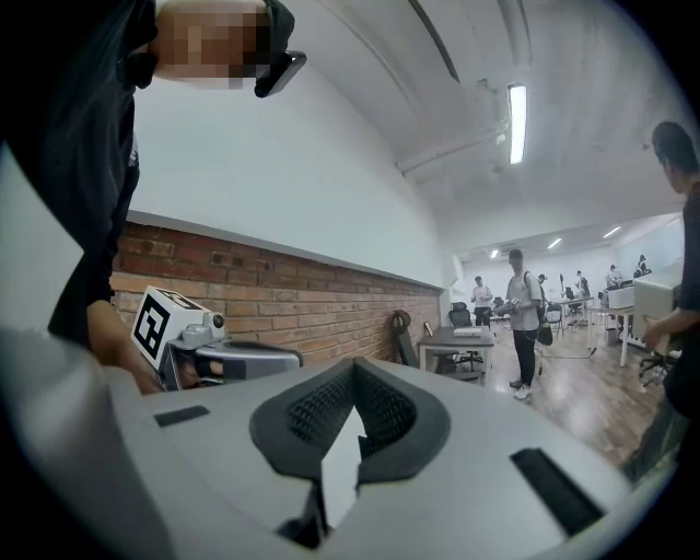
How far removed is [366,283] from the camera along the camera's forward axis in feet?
3.765

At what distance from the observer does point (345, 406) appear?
0.303ft

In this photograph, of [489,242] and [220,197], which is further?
[489,242]

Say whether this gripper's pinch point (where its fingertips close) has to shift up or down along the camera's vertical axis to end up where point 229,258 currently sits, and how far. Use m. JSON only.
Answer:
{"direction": "up", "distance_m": 0.123}

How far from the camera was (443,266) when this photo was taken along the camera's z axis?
2866mm

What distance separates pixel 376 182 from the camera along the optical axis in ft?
4.007

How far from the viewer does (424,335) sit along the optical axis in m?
1.987

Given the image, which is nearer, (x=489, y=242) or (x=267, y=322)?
(x=267, y=322)

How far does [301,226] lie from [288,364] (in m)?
0.579

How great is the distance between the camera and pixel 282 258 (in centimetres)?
69.3

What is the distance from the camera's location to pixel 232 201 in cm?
42.9

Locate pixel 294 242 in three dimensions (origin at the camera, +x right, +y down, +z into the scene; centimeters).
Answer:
(-21.7, -13.5, 59.9)

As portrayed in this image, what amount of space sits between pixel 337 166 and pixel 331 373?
1044 mm

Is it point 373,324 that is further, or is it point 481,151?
point 481,151

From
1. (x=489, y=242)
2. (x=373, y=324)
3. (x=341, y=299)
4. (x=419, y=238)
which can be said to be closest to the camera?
(x=341, y=299)

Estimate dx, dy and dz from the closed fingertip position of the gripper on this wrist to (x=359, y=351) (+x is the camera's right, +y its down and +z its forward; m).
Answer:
(0.050, 0.412, 0.888)

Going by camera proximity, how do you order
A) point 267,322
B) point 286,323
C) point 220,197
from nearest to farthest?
point 220,197
point 267,322
point 286,323

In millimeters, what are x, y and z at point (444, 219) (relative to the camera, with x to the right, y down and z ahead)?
(1806, -1152, 2916)

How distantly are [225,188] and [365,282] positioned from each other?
93.7 centimetres

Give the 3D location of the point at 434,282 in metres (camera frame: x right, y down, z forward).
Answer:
(1.132, 0.066, 2.148)

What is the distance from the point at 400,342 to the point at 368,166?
1328 mm

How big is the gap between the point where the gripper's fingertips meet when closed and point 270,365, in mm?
86

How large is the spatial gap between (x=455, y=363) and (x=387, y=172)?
10.349ft

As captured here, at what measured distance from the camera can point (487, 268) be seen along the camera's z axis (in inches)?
193.40

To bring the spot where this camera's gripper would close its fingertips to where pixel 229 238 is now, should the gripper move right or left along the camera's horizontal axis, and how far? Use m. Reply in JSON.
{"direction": "left", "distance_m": 0.403}

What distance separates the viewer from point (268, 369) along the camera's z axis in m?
0.139

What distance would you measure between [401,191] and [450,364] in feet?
9.515
